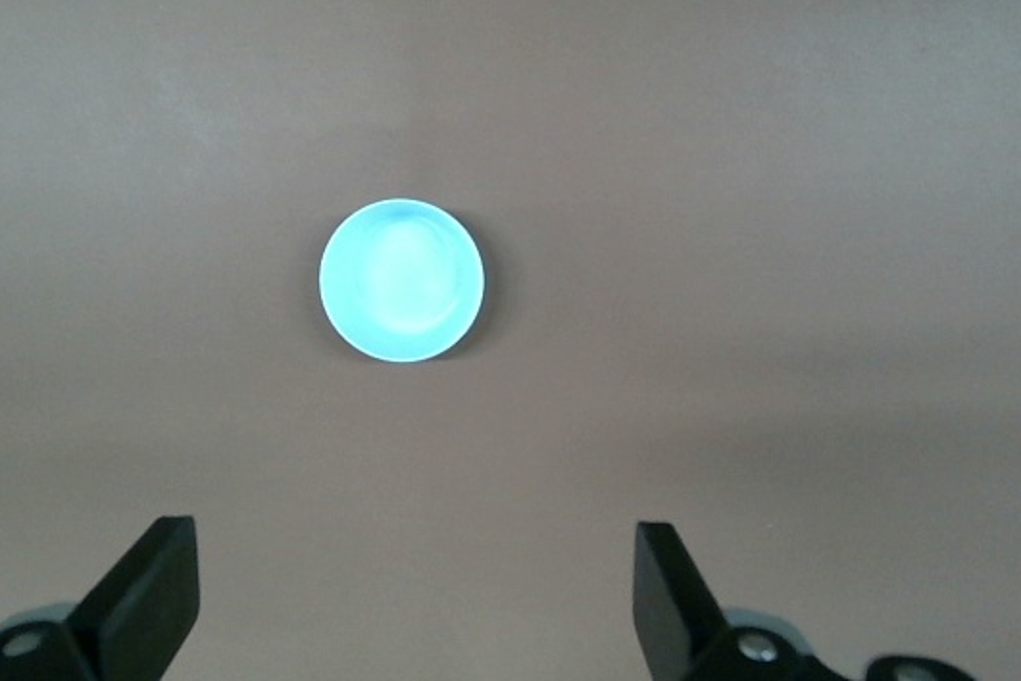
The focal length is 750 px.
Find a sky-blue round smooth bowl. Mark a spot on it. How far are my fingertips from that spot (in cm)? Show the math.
Where the fingertips would meet: at (423, 539), depth ≈ 16.4 cm
Sky-blue round smooth bowl: at (400, 279), depth ≈ 58.1 cm
Forward = object depth − fingertip depth = 58.1 − 16.4 = 41.7 cm
Right of the fingertips ≈ -4.5 cm
Down from the fingertips ≈ -5.1 cm
Distance = √(forward² + right² + down²) = √(41.7² + (-4.5)² + (-5.1)²) = 42.3 cm
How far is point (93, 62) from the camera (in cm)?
58.3
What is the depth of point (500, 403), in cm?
59.3
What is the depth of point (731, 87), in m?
0.563
